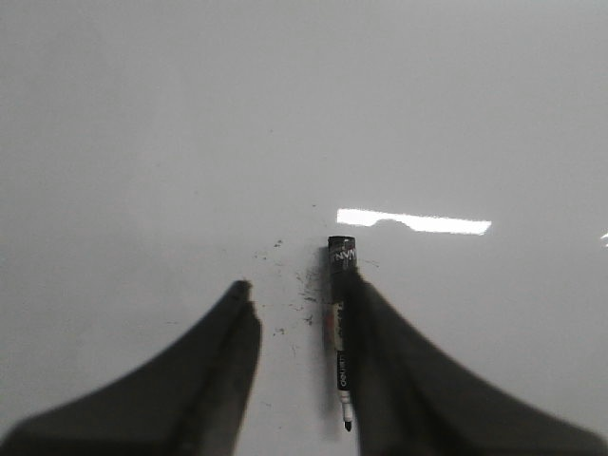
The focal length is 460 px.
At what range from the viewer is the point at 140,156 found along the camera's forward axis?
0.371m

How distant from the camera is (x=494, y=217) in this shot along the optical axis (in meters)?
0.369

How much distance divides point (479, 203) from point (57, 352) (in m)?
0.349

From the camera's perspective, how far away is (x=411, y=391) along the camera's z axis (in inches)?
2.95

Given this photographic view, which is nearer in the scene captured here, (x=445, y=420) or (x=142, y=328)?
(x=445, y=420)

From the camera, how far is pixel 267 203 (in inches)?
14.52

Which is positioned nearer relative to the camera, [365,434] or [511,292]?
[365,434]

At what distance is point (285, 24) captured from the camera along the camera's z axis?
376 mm

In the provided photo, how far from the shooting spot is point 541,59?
1.226ft

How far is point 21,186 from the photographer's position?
37.0 cm

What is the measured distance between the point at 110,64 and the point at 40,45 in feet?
0.194

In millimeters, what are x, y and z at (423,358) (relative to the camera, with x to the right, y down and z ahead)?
(21, 27, 84)

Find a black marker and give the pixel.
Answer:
(341, 322)

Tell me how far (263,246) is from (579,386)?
268 millimetres

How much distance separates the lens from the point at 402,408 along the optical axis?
0.078m

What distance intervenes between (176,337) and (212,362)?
0.305 meters

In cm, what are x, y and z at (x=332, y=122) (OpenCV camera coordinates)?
(2.2, -6.8, 37.2)

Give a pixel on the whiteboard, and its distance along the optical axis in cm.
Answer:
(190,114), 37.3 cm
